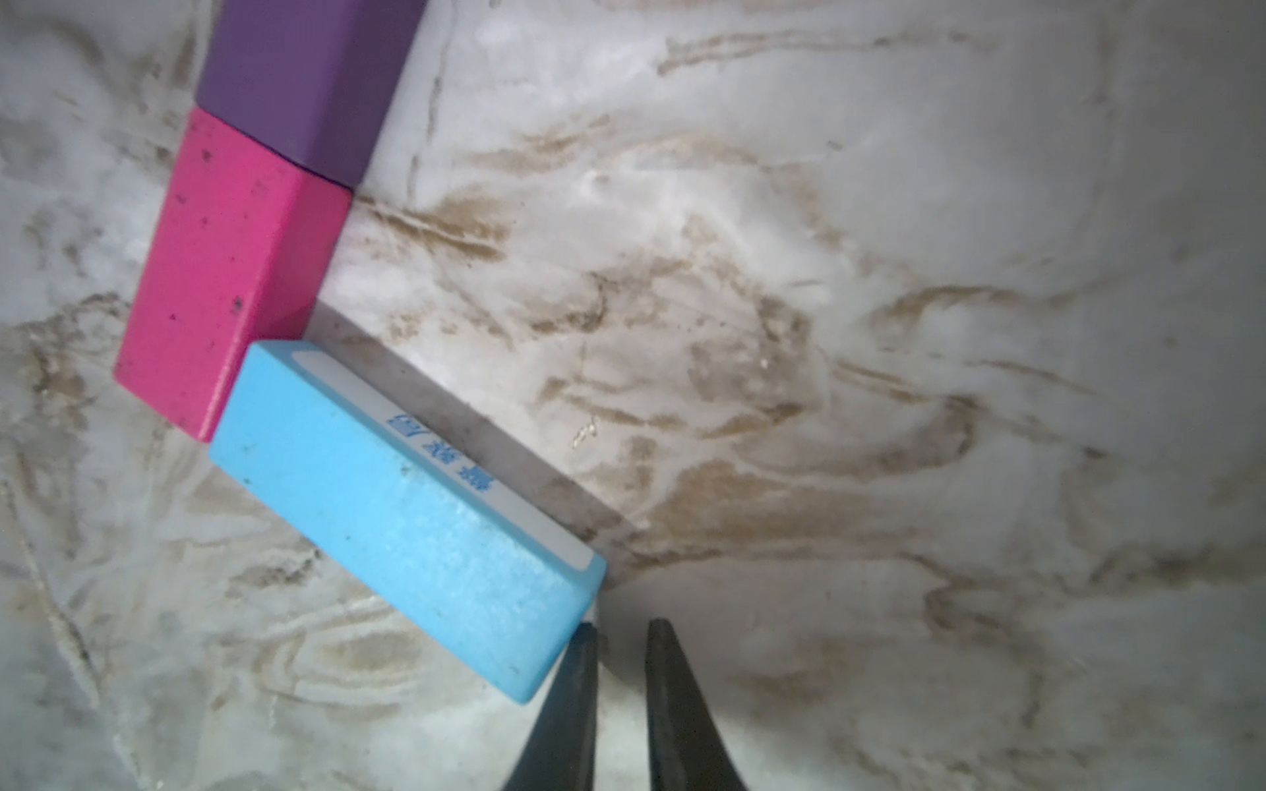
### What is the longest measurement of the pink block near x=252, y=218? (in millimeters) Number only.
60

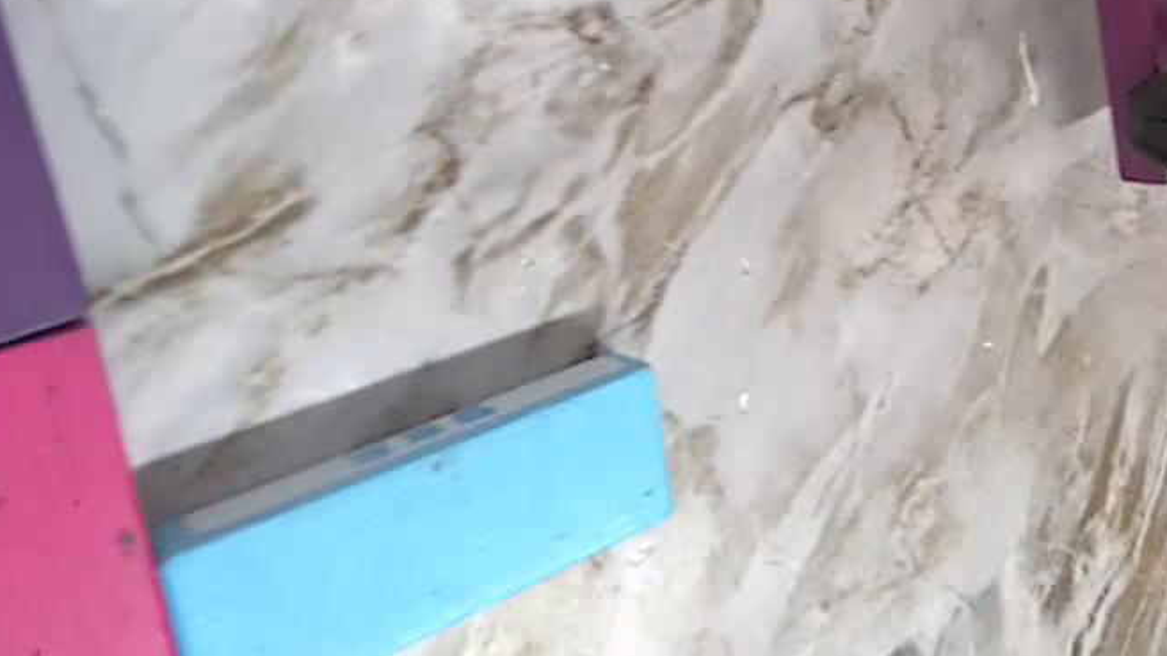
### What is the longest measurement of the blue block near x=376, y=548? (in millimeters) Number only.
83

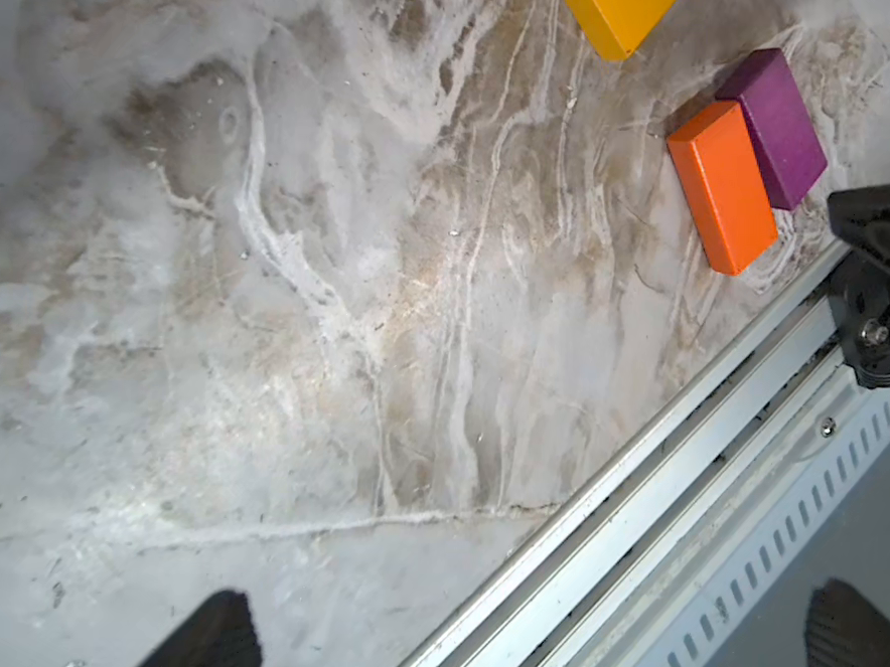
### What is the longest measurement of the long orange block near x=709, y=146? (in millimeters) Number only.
63

